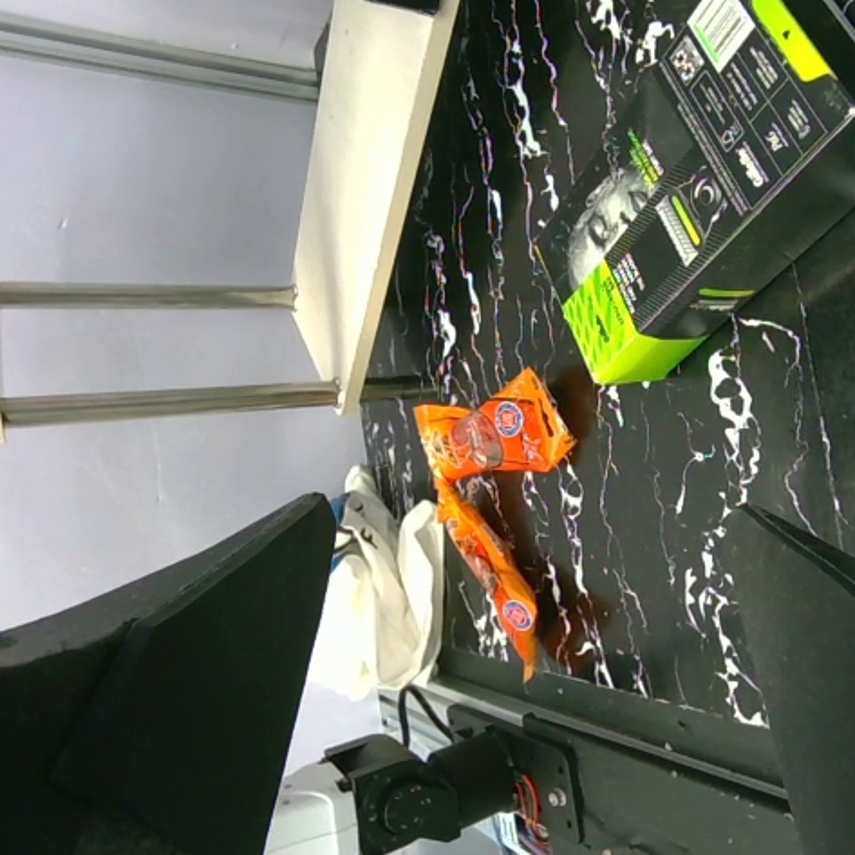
Q: The box located at [767, 122] would vanish from the frame earliest under a pan in which direction, left or right?
A: left
Q: If the robot turns its camera a little to the right, does the box located at [767, 122] move toward the middle of the view?
A: yes
